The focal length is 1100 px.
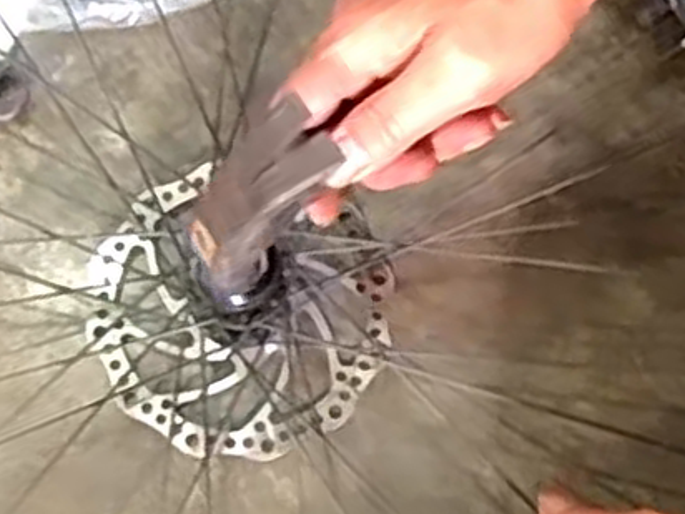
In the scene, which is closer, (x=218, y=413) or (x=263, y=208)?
(x=263, y=208)

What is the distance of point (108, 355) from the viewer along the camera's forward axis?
541 mm

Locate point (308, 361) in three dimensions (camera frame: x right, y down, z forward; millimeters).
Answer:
(-17, 52, 547)

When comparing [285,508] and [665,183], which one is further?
[665,183]

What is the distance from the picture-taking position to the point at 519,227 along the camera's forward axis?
0.574 m

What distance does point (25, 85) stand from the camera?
59.0 cm

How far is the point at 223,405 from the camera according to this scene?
21.23 inches

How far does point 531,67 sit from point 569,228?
203 millimetres

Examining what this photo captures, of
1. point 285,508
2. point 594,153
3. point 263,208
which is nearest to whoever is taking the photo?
point 263,208

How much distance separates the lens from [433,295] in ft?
1.868

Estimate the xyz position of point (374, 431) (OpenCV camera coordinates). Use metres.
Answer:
(0.016, 0.087, 0.545)

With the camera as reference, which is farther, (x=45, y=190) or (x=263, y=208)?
(x=45, y=190)

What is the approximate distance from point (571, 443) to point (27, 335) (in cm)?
27.9

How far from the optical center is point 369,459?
0.543 m

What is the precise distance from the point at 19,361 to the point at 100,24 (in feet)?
0.612

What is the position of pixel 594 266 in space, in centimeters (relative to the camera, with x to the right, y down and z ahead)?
(13.2, 0.5, 57.7)

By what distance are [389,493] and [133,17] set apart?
0.940 feet

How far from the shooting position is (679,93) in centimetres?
60.4

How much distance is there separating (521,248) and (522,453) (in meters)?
0.106

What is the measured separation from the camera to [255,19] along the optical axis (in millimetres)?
607

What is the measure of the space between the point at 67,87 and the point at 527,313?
276 millimetres

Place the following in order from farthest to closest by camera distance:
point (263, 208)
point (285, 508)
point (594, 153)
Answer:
point (594, 153)
point (285, 508)
point (263, 208)

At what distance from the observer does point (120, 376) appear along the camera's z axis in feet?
1.762
